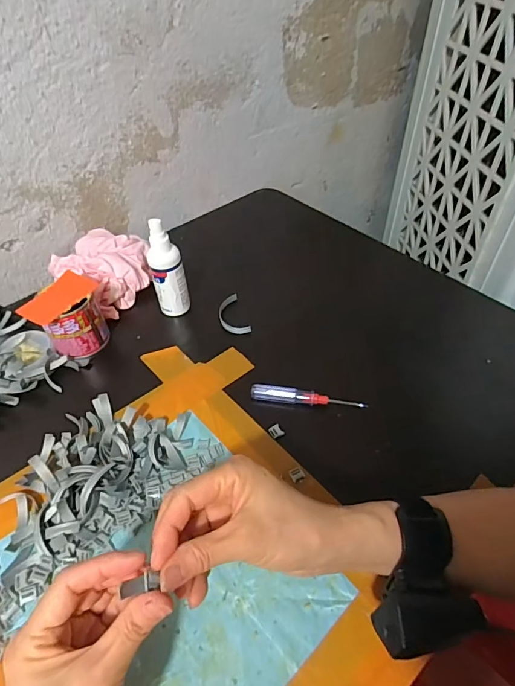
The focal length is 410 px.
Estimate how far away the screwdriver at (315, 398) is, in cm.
44.2
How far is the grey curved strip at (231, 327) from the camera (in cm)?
53.7
